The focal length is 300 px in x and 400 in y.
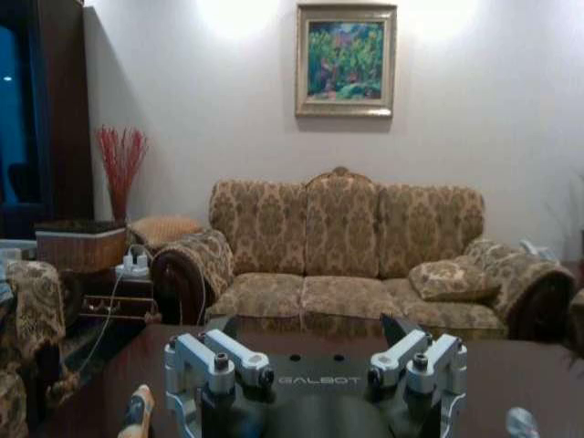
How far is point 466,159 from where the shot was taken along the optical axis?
93.82 inches

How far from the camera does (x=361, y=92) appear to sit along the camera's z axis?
7.862 ft

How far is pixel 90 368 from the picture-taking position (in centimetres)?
180.5

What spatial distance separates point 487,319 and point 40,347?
2.02 meters

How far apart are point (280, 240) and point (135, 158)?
53.02 inches

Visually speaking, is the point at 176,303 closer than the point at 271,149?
Yes

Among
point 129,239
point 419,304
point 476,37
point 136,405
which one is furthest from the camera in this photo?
point 476,37

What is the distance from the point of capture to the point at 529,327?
1521mm

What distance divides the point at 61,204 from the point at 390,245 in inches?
98.57

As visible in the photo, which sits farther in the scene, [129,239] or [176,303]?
[129,239]

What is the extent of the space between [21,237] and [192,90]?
153.2cm

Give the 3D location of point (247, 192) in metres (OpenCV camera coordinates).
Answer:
(-0.361, -0.176, 2.230)

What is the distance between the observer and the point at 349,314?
5.122 ft

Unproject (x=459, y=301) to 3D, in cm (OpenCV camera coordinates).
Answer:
(92.3, 33.2, 166.2)

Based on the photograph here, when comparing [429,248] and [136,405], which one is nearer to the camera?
[136,405]

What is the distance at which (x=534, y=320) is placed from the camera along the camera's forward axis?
1.52 metres

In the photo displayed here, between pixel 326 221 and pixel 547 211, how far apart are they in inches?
71.70

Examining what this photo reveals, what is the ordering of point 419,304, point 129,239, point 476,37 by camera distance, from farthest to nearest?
point 476,37, point 129,239, point 419,304

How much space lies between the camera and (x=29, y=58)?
2110 millimetres

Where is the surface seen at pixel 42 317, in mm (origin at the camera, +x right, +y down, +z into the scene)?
(-1005, 280, 1162)

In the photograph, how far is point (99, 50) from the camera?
96.83 inches

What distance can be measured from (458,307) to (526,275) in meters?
0.35

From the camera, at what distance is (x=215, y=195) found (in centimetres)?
221.1
